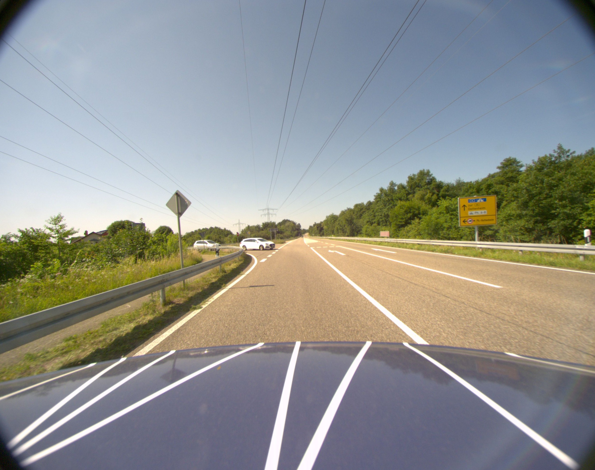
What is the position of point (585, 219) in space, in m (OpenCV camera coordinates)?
(19.34, -1.19, 14.07)

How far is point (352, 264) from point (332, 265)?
1.12 metres

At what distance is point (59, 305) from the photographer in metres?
5.49

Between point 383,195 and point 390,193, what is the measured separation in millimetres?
2011

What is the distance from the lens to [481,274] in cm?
740

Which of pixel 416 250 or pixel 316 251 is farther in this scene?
pixel 316 251

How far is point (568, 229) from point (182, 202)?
2662 cm

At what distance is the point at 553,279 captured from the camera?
21.0 ft

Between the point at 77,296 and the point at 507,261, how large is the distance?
16.4m

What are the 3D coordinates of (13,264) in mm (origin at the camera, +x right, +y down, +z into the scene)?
(-16862, 1631, 12341)

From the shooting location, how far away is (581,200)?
14.8 m

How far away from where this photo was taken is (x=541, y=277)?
6.65 metres

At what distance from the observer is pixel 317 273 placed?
894 cm

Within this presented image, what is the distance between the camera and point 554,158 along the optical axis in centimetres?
1654

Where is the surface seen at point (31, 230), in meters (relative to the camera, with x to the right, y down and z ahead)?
(-17.92, -0.47, 13.99)

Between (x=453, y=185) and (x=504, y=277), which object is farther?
(x=453, y=185)

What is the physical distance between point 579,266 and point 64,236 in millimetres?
26512

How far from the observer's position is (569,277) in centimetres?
647

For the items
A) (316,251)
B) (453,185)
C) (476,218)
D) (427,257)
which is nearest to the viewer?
(427,257)

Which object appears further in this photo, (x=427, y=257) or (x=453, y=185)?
(x=453, y=185)

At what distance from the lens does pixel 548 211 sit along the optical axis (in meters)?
17.1

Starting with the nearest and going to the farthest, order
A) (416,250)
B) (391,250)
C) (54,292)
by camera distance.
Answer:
(54,292) < (416,250) < (391,250)

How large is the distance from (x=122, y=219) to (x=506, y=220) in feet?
252
